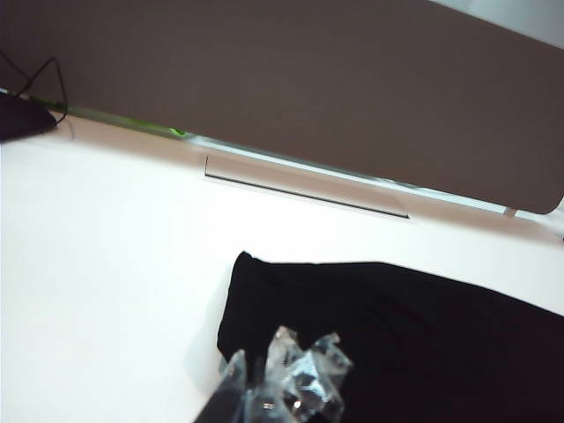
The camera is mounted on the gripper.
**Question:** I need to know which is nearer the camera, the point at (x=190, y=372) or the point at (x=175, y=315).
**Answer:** point at (x=190, y=372)

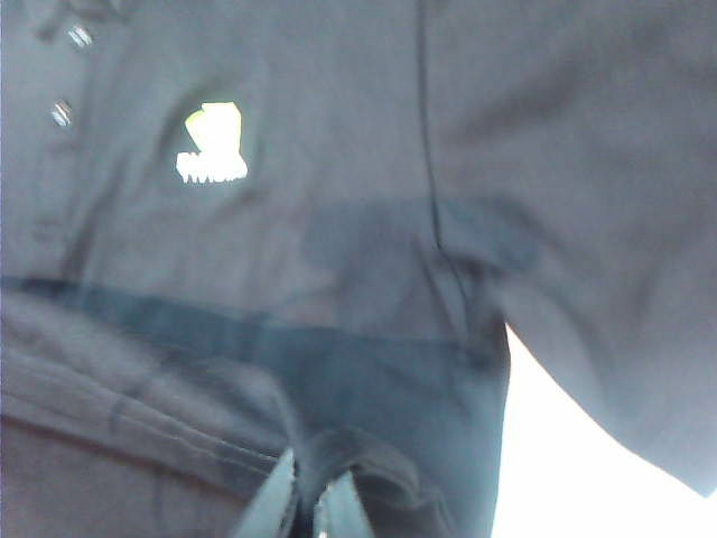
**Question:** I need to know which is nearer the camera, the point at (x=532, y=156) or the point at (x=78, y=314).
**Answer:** point at (x=532, y=156)

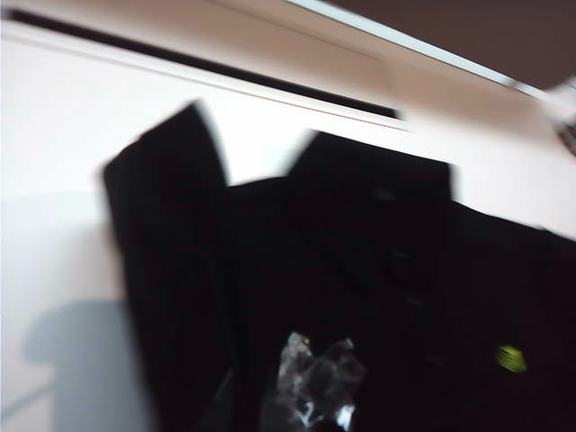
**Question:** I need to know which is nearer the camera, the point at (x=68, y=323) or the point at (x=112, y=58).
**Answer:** point at (x=68, y=323)

